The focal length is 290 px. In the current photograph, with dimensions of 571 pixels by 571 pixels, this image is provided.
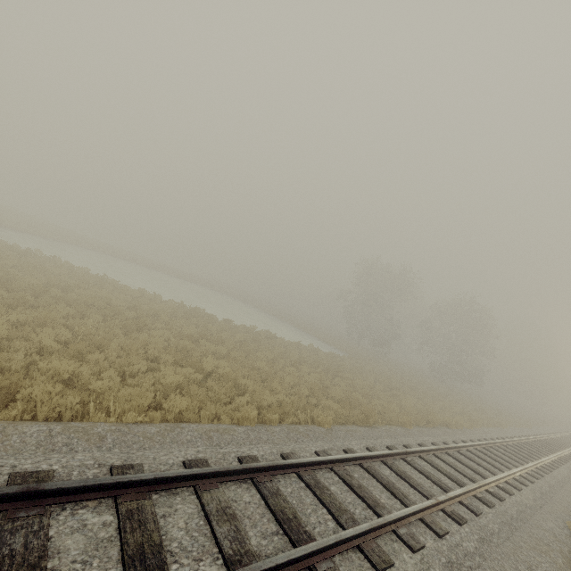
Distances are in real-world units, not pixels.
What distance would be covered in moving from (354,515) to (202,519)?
2837mm

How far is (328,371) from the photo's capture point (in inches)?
692

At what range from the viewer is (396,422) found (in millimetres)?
12961

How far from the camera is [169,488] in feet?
13.2

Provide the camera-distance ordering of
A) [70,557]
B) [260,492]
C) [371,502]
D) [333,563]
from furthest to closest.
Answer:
1. [371,502]
2. [260,492]
3. [333,563]
4. [70,557]

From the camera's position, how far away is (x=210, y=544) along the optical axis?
3.52m

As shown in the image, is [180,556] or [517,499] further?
[517,499]

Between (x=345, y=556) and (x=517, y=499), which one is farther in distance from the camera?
(x=517, y=499)

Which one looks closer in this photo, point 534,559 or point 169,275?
point 534,559

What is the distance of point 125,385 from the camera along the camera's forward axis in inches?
288

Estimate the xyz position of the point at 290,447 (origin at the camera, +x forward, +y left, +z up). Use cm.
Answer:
(656, -11, -372)

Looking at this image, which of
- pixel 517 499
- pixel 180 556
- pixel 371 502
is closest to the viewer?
pixel 180 556

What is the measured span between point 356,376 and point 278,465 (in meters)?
13.6

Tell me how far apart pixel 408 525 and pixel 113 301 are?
1419cm

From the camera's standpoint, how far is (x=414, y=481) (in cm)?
709

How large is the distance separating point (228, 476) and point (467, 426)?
58.2 feet

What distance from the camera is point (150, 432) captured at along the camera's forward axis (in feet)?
17.7

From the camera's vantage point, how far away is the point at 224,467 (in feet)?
15.2

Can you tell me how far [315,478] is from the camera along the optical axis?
560cm

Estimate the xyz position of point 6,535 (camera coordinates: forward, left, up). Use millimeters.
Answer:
(2760, 2695, -2419)

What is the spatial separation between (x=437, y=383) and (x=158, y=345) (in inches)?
1377
